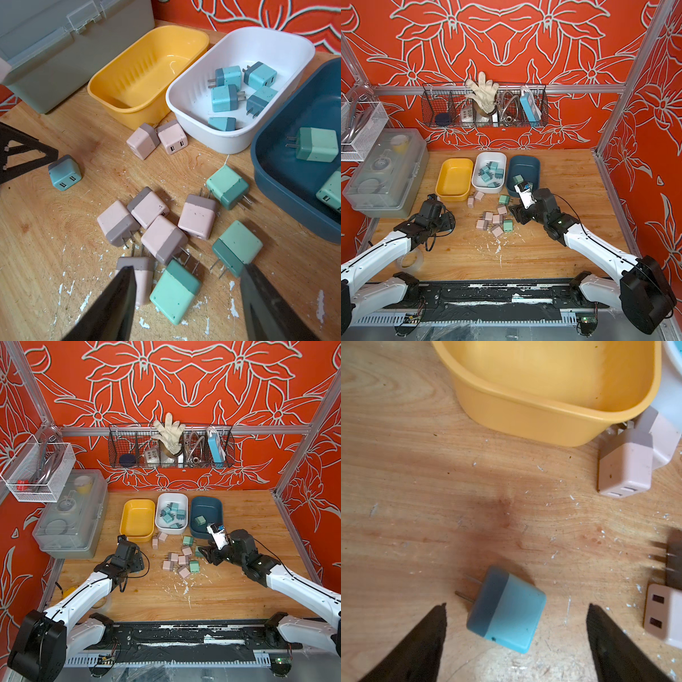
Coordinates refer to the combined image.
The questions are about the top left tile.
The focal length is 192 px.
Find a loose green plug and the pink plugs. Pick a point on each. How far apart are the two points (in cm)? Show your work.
Loose green plug: pixel (176, 292), depth ≈ 20.5 cm
Pink plugs: pixel (163, 236), depth ≈ 23.6 cm
Gap across the image ≈ 4.9 cm
Depth gap = 23.6 - 20.5 = 3.1 cm
Straight-line distance = √(gap across the image² + depth gap²) = √(4.9² + 3.1²) = 5.8 cm
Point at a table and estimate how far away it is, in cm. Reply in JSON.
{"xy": [24, 251], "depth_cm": 29.2}
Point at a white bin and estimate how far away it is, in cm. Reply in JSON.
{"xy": [215, 144], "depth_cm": 28.7}
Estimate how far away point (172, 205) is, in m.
0.287
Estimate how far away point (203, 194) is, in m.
0.287
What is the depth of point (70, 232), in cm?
29.4
